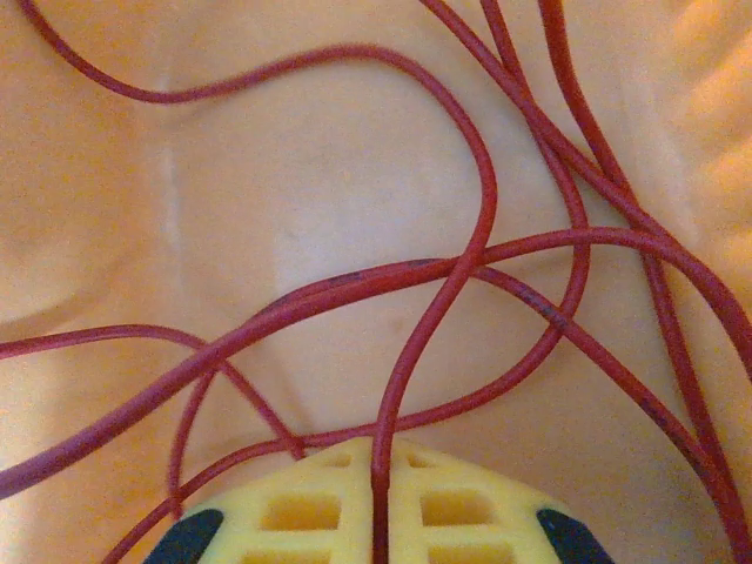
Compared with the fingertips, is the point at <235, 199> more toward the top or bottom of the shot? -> The point at <235, 199> is nearer the top of the shot than the fingertips.
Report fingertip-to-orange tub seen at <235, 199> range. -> Distance is 3.2 inches.
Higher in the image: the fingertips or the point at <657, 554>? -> The fingertips are higher in the image.
